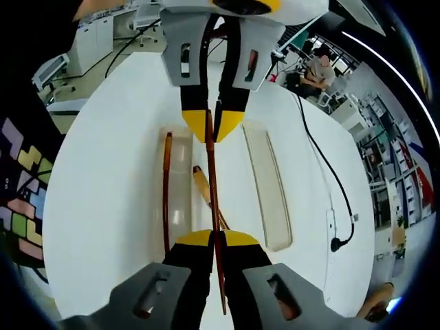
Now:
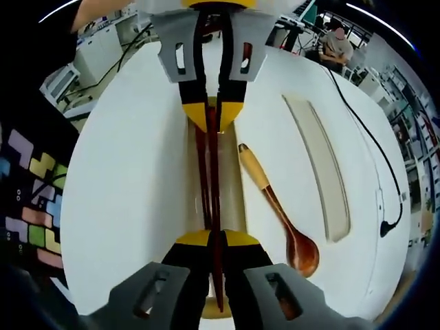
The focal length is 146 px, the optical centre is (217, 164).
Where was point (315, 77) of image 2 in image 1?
[281, 105]
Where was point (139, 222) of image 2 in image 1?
[114, 221]
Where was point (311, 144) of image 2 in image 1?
[259, 170]
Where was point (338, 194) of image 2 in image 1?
[280, 213]
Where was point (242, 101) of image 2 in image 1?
moved
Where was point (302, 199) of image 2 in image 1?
[243, 215]
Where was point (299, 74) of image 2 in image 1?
[265, 102]
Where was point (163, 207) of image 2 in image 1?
[133, 212]
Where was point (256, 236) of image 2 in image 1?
hidden
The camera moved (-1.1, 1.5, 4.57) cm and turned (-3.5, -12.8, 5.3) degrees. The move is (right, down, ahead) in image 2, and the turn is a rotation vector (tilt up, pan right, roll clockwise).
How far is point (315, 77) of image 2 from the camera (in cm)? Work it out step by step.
Match in image 1: (281, 105)
Lens distortion: too large to triangulate
Depth ~ 26.7 cm
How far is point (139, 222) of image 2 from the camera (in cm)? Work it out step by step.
Match in image 1: (114, 221)
Lens distortion: too large to triangulate
Depth ~ 12.7 cm
